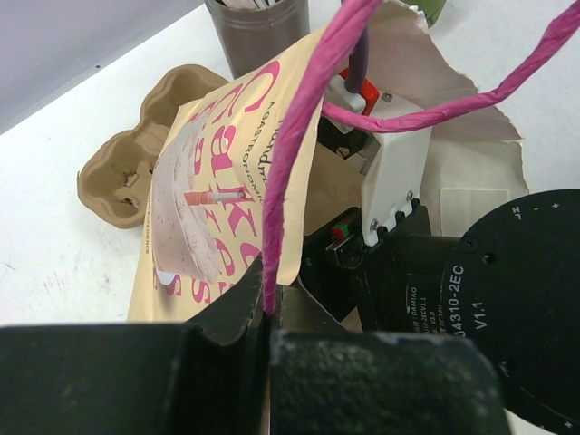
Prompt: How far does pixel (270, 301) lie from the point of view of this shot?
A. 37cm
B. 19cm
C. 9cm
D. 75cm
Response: C. 9cm

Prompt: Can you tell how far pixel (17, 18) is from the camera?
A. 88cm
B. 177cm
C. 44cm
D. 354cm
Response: C. 44cm

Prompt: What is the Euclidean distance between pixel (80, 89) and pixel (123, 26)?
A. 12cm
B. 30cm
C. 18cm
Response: A. 12cm

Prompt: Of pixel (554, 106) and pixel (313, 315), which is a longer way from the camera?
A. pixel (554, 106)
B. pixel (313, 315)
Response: A. pixel (554, 106)

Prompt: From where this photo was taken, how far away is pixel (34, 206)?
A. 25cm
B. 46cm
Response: B. 46cm

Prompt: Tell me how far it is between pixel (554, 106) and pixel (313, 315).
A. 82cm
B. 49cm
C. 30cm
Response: B. 49cm

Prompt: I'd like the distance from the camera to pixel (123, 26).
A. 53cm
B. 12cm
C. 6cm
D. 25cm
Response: A. 53cm

